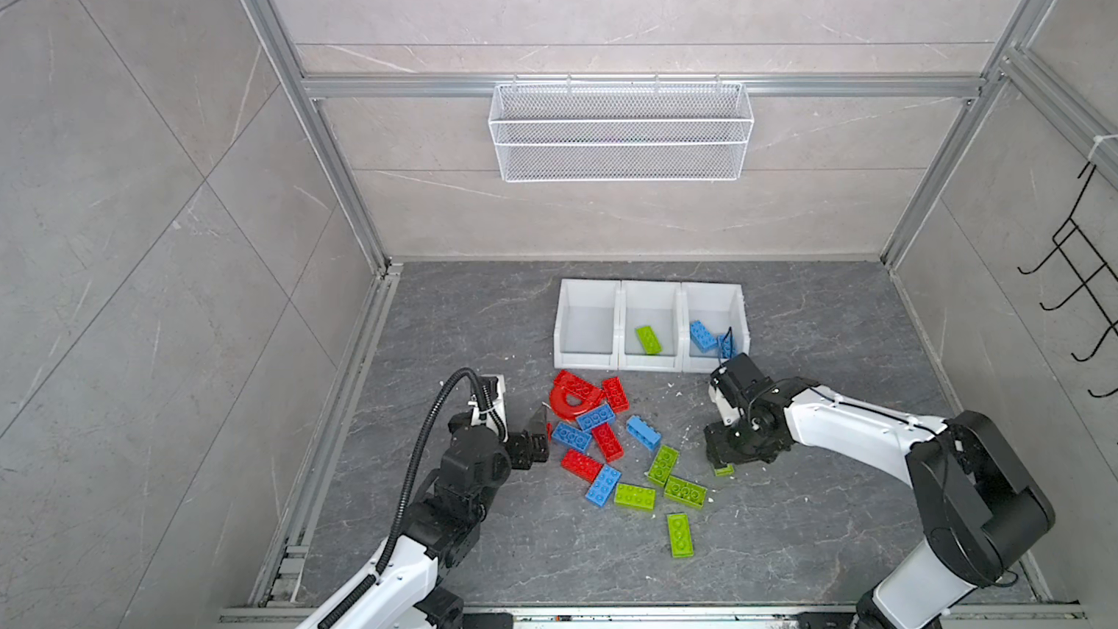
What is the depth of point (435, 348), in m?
1.081
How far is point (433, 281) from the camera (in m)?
1.199
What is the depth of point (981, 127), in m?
0.986
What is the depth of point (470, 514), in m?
0.635
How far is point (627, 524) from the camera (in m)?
0.860
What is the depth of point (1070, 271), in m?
0.773
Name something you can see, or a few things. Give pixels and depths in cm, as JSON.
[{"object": "red lego brick", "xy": [602, 433], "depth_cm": 93.6}, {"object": "red lego brick", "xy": [582, 465], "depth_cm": 90.1}, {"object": "blue lego brick", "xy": [571, 438], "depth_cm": 93.3}, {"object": "red lego brick", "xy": [613, 388], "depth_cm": 99.9}, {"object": "blue lego brick", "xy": [601, 415], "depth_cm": 95.8}, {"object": "white left bin", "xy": [586, 335], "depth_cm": 108.8}]
